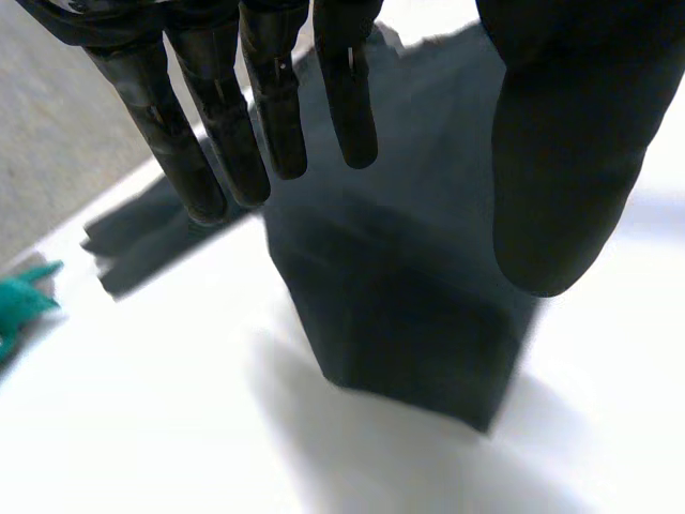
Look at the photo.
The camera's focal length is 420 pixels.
Distance (pixel <484, 492>, pixel <96, 487>) (centimeters):
20
Euclidean pixel <583, 431>–pixel <208, 307> (centimeters):
24
nearer of pixel <611, 451> and pixel <96, 487>:
pixel <611, 451>
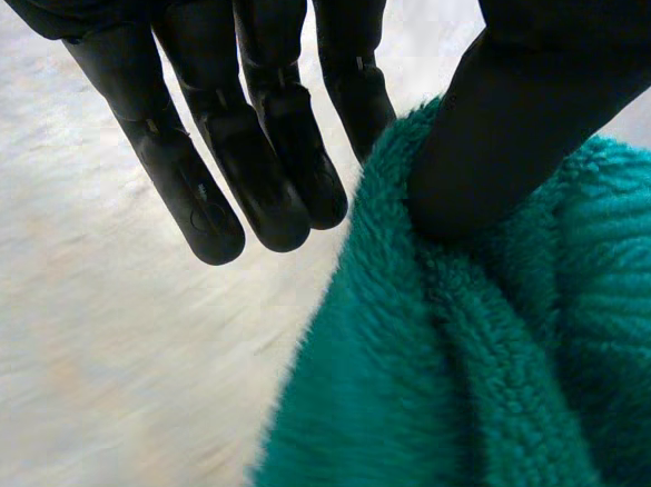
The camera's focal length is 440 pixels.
Distance (pixel <206, 444>, pixel <96, 157>) (centimeters):
43
Euclidean pixel <243, 339>–pixel <87, 300> (centimeters):
20
nearer of pixel <96, 157> and pixel <243, 339>:
pixel <243, 339>
